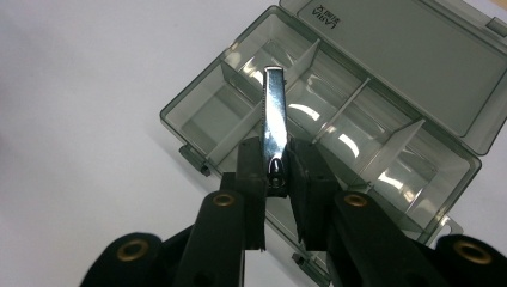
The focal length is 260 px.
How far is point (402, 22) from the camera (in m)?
0.245
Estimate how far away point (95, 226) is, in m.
0.212
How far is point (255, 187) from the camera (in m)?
0.064
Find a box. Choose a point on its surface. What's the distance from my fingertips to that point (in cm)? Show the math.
Where the fingertips would meet: pixel (273, 158), depth ≈ 11.2 cm
Box: pixel (394, 63), depth ≈ 23.7 cm
Forward = object depth − fingertip depth = 23.7 − 11.2 = 12.5 cm
Right of the fingertips ≈ 12.0 cm
Down from the fingertips ≈ -7.9 cm
Distance = √(forward² + right² + down²) = √(12.5² + 12.0² + (-7.9)²) = 19.0 cm
